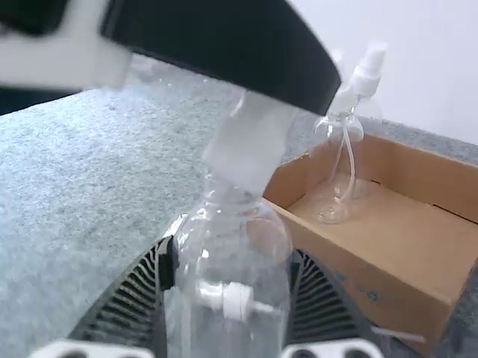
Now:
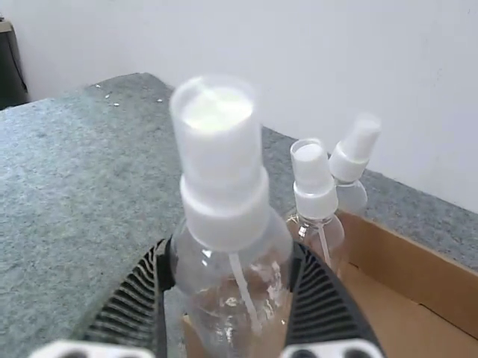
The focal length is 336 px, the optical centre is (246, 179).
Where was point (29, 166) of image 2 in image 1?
[107, 128]
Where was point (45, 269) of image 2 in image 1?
[132, 189]
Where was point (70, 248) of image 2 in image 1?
[148, 177]
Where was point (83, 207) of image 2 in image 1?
[154, 152]
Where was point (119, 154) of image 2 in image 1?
[176, 118]
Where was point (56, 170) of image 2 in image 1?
[128, 130]
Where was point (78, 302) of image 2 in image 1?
[160, 207]
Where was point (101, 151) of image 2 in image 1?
[162, 117]
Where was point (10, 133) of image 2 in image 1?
[87, 107]
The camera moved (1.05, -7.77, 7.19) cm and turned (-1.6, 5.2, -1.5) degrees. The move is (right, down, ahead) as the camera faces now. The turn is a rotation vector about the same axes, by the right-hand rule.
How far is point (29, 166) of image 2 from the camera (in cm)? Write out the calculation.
In image 1: (107, 128)
Lens distortion: small
Corrected for the turn = (107, 128) rotated by (1.6, -5.2, 1.5) degrees = (71, 112)
Shift in y = 112 - 166 = -54 px
Pixels from centre = 112 - 179 = -67 px
Depth = (focal length × move down - pixels from centre × move ahead) / shift = (336 × (-7.77) - (-67) × 7.19) / (-54) = (-2610.72 - (-481.73)) / (-54) = -2128.99 / (-54) = 39.4 cm
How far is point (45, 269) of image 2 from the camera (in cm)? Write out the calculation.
In image 1: (132, 189)
Lens distortion: small
Corrected for the turn = (132, 189) rotated by (1.6, -5.2, 1.5) degrees = (97, 176)
Shift in y = 176 - 269 = -93 px
Pixels from centre = 176 - 179 = -3 px
Depth = (focal length × move down - pixels from centre × move ahead) / shift = (336 × (-7.77) - (-3) × 7.19) / (-93) = (-2610.72 - (-21.57)) / (-93) = -2589.15 / (-93) = 27.8 cm
